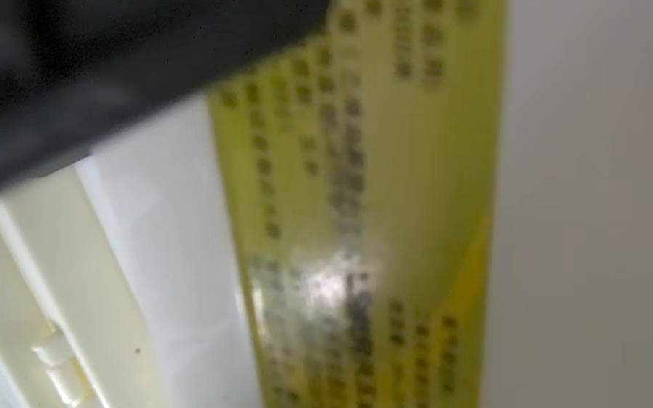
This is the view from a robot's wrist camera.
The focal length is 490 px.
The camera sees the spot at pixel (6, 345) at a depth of 6.4 in.
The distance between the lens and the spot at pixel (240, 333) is 2.7 in.
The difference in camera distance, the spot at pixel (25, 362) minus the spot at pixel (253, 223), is 4.0 in.
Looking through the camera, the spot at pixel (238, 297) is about 2.7 in away.
